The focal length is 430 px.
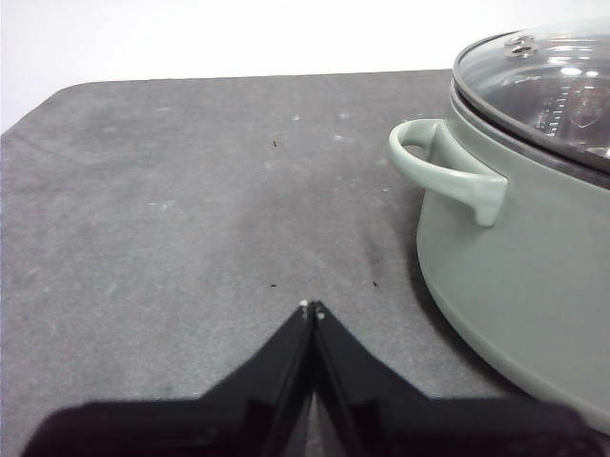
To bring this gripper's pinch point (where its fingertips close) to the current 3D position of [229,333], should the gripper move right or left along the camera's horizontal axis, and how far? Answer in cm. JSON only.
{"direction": "left", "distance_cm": 5.2}

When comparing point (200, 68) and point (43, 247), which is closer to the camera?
point (43, 247)

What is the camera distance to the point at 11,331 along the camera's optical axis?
277 millimetres

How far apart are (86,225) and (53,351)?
14.1 cm

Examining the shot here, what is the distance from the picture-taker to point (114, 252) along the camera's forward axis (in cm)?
34.2

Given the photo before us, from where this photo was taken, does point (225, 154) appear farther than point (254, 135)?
No

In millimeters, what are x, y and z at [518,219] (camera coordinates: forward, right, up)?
(184, 87, 4)

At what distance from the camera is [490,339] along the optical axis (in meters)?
0.22

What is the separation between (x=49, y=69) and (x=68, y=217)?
448mm

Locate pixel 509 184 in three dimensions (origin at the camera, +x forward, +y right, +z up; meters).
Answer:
(0.183, 0.083, 0.019)

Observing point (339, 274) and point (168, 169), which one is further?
point (168, 169)

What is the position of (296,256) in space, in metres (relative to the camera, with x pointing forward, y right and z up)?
(0.336, -0.012, -0.021)

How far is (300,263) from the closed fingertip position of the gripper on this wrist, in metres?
0.20

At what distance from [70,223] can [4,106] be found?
19.42 inches

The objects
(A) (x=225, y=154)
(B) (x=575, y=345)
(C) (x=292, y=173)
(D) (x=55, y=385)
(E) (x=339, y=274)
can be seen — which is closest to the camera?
(B) (x=575, y=345)

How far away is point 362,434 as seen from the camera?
65mm

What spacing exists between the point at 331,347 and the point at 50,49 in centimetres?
78.0

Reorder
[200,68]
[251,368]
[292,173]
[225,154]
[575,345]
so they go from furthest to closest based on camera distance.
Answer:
[200,68] → [225,154] → [292,173] → [575,345] → [251,368]

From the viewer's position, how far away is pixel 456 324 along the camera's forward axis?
24.3 centimetres

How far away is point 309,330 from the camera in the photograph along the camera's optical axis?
109mm

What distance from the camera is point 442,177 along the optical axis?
0.19 m

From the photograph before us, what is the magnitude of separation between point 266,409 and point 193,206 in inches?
13.76

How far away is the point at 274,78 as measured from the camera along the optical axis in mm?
713

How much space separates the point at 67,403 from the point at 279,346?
197 millimetres

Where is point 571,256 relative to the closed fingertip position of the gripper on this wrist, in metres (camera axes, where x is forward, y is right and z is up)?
(0.037, 0.101, 0.016)

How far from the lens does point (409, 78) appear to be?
69.4cm

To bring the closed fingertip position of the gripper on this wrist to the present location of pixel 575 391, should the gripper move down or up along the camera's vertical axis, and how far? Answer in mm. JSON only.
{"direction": "down", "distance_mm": 44}
